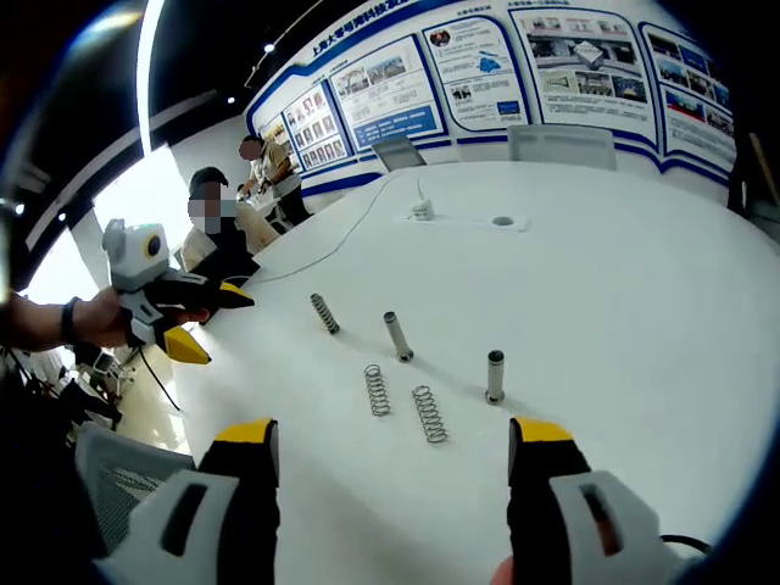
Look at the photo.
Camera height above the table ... 19.9 centimetres.
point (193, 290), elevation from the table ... 13.7 centimetres.
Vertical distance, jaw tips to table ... 7.7 centimetres.
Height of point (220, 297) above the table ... 11.2 centimetres.
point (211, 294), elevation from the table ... 12.1 centimetres.
